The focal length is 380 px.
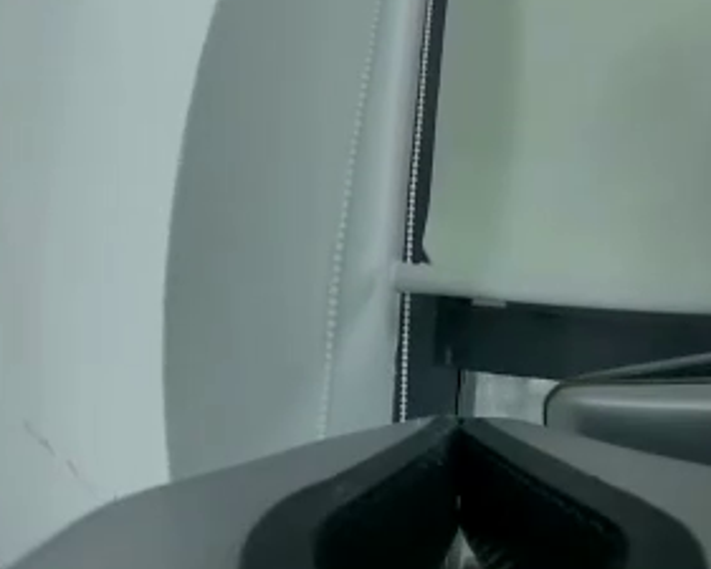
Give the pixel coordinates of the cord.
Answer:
(418, 135)

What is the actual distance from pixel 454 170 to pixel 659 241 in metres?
0.166

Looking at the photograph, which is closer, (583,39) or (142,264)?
(142,264)

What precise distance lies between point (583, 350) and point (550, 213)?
138 mm

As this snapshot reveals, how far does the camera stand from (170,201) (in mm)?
131

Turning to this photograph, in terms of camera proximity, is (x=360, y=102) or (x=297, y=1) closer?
(x=297, y=1)

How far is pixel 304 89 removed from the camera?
18.0cm

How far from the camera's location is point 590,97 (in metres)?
0.230

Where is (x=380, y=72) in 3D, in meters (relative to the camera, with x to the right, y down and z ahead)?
(0.013, -0.148, 0.244)

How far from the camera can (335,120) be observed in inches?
8.17

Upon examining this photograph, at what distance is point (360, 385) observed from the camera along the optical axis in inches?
10.90

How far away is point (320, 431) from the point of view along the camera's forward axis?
9.23 inches

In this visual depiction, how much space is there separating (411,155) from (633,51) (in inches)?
8.09

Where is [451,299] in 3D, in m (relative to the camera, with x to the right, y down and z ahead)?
(0.090, 0.015, 0.353)

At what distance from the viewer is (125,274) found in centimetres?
14.4

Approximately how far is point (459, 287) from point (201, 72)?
21.3 cm

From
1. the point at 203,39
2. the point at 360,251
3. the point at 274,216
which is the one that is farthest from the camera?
the point at 360,251

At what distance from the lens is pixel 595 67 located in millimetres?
225
